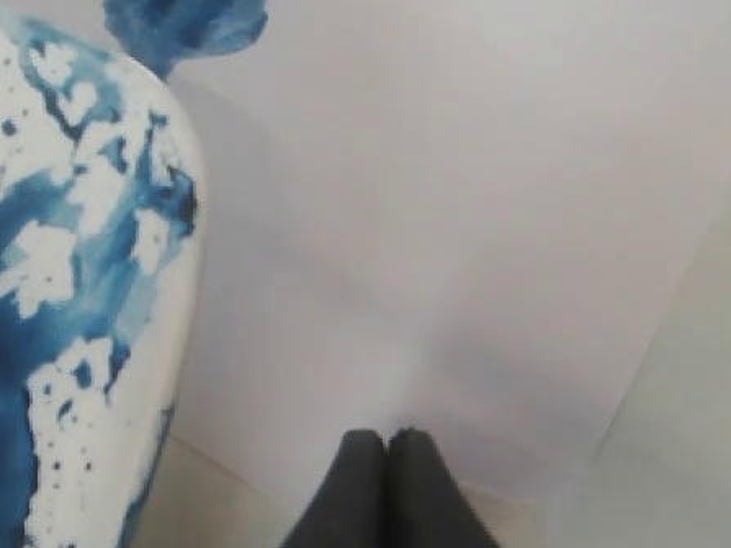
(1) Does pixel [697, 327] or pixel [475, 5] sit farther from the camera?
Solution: Pixel [475, 5].
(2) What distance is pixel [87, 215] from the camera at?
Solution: About 12.8 centimeters.
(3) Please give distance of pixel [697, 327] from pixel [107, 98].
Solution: About 10.6 centimeters.
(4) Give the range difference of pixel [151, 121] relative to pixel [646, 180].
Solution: About -3.1 centimeters.
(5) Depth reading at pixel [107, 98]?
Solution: About 12.7 centimeters.
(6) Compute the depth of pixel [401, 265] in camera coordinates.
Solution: About 14.6 centimeters.
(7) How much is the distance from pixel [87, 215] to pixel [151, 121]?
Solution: About 1.9 centimeters.
